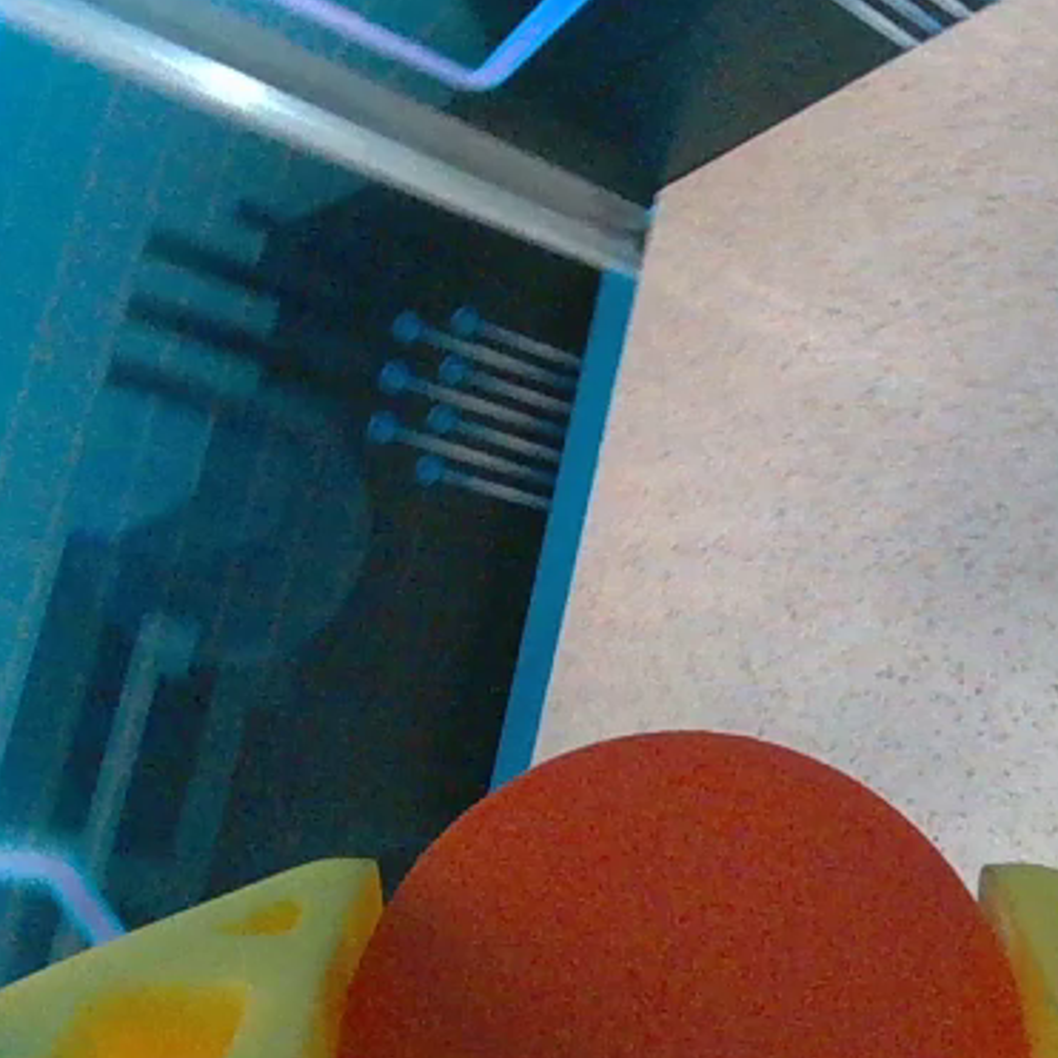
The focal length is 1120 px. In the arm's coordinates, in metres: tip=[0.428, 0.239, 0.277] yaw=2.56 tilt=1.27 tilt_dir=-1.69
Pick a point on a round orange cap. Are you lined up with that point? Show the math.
Round orange cap: at (682, 962)
Spot straight below the gripper: (688, 927)
Error right in the picture: about 0.010 m
Error up in the picture: about -0.004 m
Picture right, in the arm's axes = (cos(yaw), sin(yaw)) = (cos(2.56), sin(2.56)) = (-0.836, 0.549)
Picture up, in the arm's axes = (-sin(yaw), cos(yaw)) = (-0.549, -0.836)
Move = error right * picture right + error up * picture up = 0.010 * (-0.836, 0.549) + (-0.004) * (-0.549, -0.836) = (-0.006, 0.009) m
Goal = tip + move = (0.428, 0.239) + (-0.006, 0.009) = (0.422, 0.248) m
Length of the move = sqrt((-0.006)^2 + 0.009^2) = 0.011 m
Lined up (within 0.02 m)? 0.011 < 0.02, so yes
